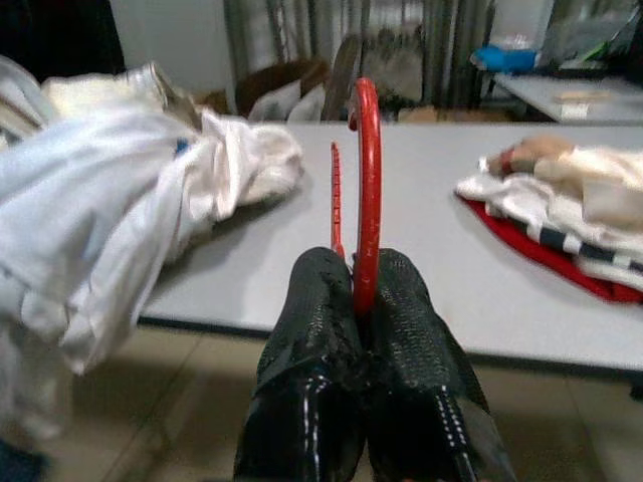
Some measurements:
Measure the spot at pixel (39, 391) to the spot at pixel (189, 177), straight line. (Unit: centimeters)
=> 19.2
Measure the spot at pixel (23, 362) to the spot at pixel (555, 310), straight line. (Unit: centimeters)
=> 40.5
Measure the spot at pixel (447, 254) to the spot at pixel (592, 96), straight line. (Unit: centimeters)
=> 99.4
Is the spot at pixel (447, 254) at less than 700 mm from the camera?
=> Yes.
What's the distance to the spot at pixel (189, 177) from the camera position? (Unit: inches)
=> 13.8
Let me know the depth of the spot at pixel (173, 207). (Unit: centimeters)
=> 31.9
